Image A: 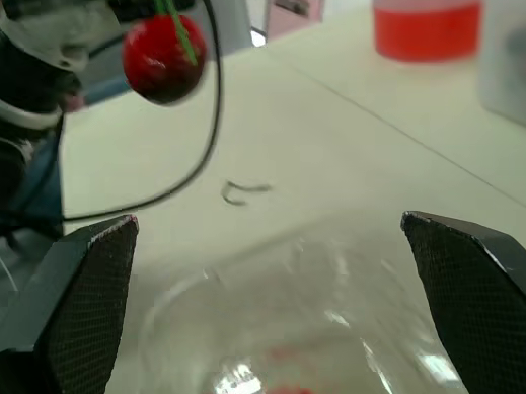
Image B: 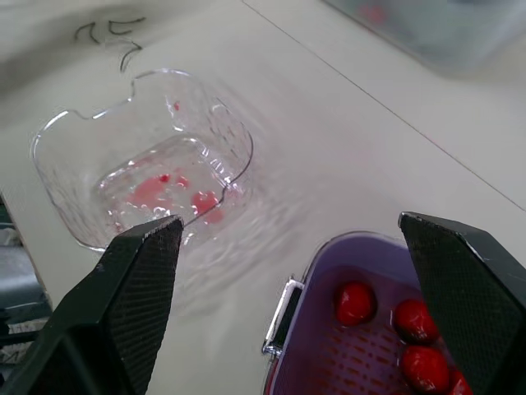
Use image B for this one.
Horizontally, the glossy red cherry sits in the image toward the right.
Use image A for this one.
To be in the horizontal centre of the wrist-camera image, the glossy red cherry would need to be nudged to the right.
